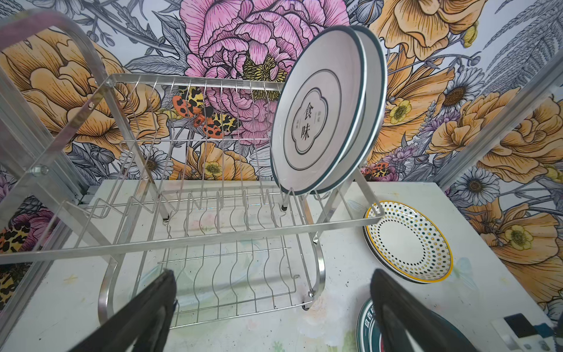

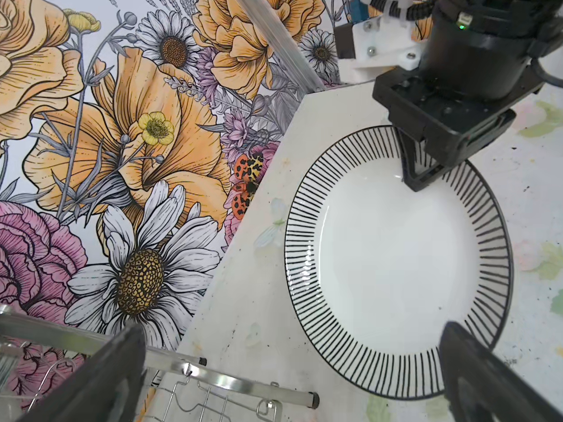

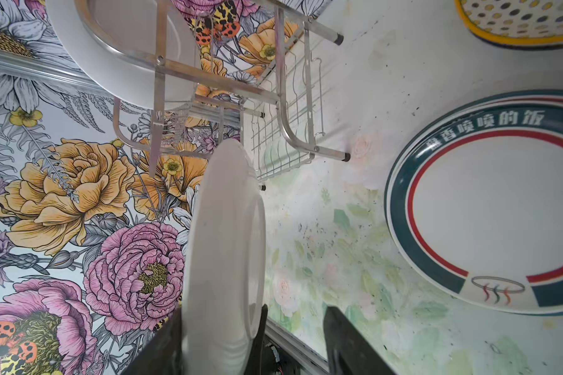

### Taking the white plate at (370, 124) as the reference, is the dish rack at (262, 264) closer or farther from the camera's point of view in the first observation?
Farther.

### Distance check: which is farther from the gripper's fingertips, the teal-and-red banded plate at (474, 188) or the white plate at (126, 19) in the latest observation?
The white plate.

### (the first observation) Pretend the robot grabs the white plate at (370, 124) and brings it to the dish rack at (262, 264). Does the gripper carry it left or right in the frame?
Left.

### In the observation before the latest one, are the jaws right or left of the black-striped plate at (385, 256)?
Left.

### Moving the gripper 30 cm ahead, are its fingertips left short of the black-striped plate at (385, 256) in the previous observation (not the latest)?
No.

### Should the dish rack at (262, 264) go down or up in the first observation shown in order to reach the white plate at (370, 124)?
Up.

